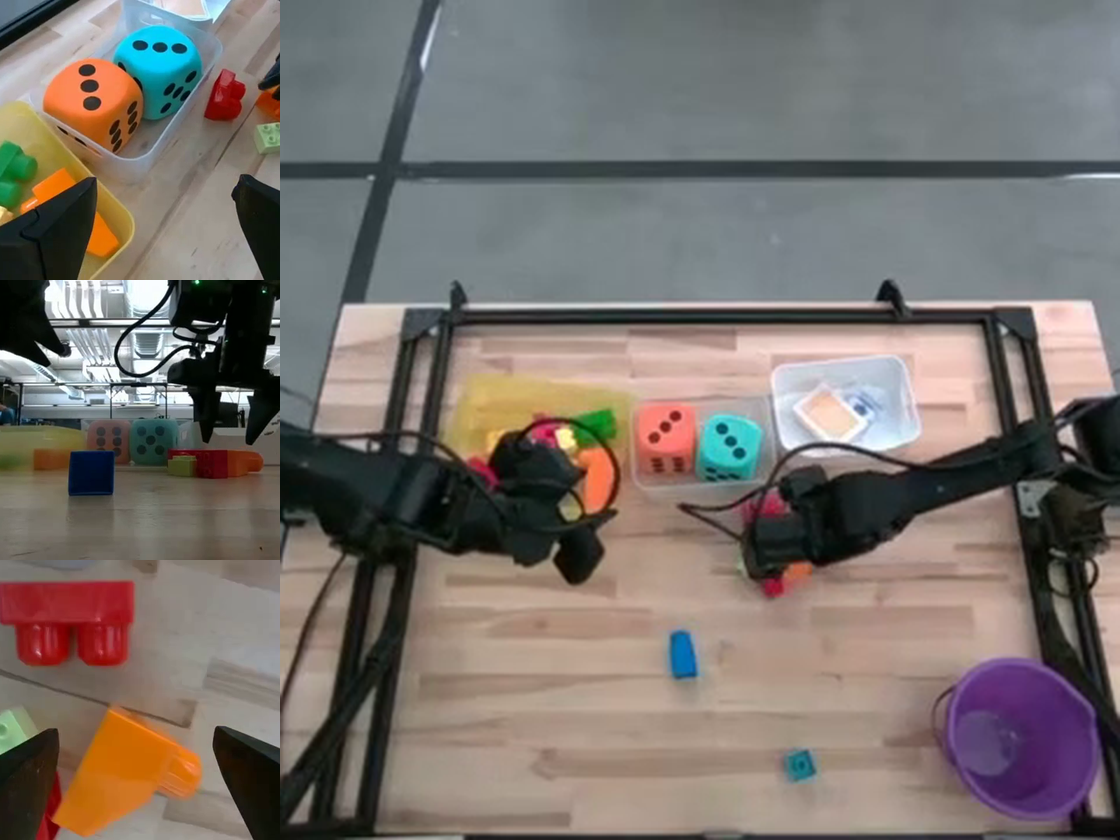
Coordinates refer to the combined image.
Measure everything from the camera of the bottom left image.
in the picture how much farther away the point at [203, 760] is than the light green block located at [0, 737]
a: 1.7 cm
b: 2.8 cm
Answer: b: 2.8 cm
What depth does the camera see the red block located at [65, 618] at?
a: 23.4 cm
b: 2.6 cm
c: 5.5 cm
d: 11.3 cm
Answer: d: 11.3 cm
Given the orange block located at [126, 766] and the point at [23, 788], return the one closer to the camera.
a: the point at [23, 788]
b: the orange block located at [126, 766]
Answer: a: the point at [23, 788]
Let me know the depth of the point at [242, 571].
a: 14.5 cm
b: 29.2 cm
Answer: a: 14.5 cm
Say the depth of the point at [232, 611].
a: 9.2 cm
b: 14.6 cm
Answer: b: 14.6 cm
